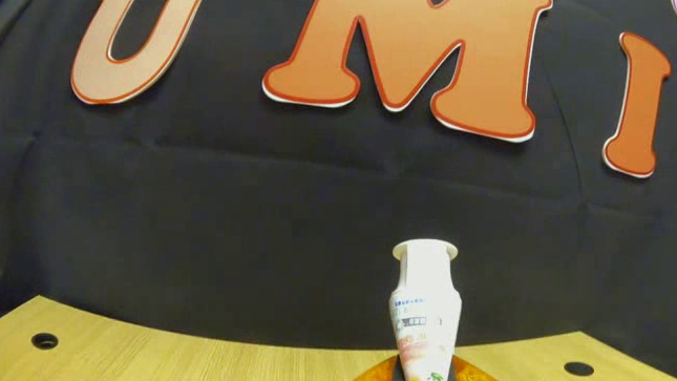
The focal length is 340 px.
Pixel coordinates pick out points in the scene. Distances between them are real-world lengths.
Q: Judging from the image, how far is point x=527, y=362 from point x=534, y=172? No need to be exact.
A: 39 cm
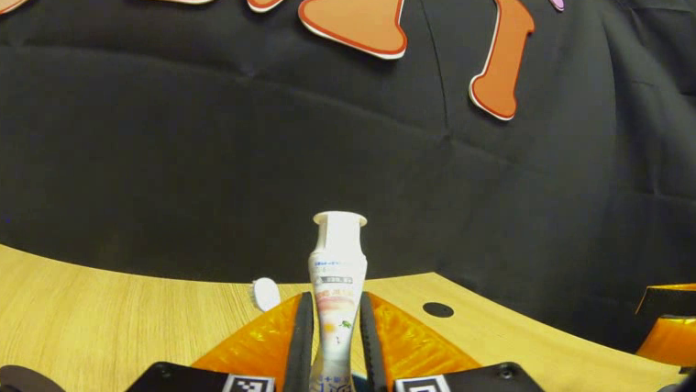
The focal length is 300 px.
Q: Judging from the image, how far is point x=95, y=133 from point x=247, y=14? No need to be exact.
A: 24 cm
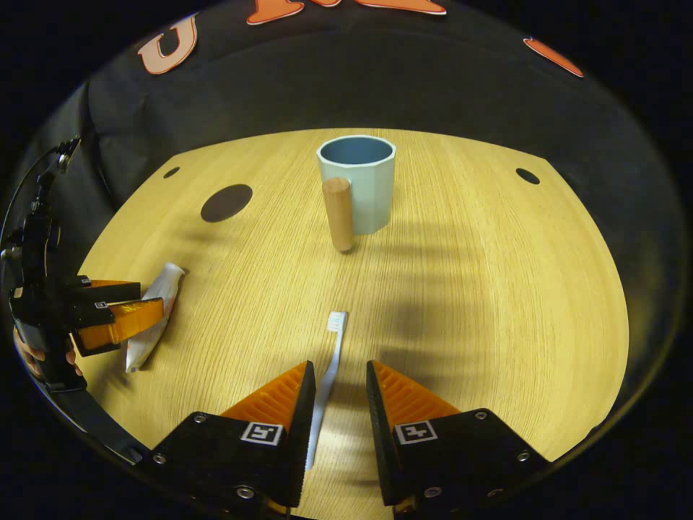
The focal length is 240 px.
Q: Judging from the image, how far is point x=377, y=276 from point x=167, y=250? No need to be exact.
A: 28 cm
